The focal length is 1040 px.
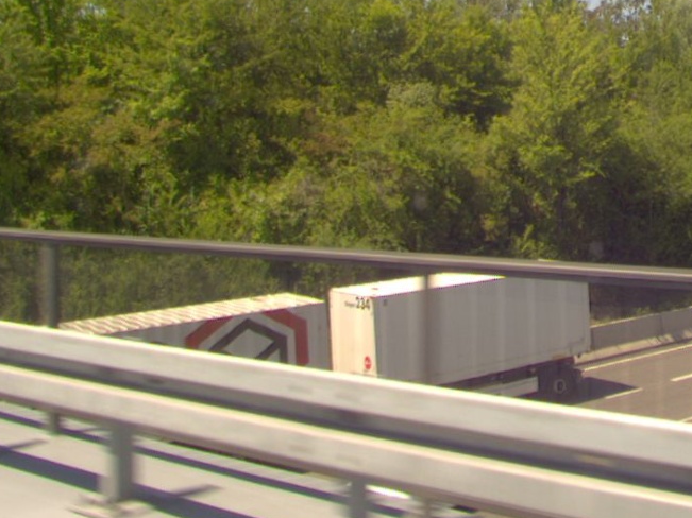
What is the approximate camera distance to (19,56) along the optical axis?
36.8m

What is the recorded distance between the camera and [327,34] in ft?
140

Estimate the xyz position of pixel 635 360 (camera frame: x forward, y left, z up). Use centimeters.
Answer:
(3663, -1029, -356)

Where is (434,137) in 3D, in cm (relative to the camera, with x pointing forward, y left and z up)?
(3848, -323, 430)

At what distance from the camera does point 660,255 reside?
41.9 meters

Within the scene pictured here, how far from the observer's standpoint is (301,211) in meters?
35.9

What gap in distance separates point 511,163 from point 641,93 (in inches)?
236

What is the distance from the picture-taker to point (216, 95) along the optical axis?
4136cm

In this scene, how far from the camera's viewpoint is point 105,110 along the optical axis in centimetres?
3938

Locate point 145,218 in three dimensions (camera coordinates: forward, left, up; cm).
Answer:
(3634, 639, 136)

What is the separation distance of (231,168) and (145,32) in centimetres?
547

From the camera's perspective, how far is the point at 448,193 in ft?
123

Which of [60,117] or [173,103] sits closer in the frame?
[173,103]

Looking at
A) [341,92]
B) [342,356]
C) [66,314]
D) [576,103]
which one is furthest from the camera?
[341,92]

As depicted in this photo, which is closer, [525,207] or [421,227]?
[421,227]

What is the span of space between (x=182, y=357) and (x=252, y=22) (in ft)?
56.5

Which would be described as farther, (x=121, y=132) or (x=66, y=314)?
(x=121, y=132)

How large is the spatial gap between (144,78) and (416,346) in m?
14.9

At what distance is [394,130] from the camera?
3666cm

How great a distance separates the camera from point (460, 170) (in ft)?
124

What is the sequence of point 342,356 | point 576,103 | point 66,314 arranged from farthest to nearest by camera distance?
point 576,103 > point 342,356 > point 66,314

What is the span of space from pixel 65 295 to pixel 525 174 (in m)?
39.1

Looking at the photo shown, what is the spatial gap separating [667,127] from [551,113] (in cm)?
670
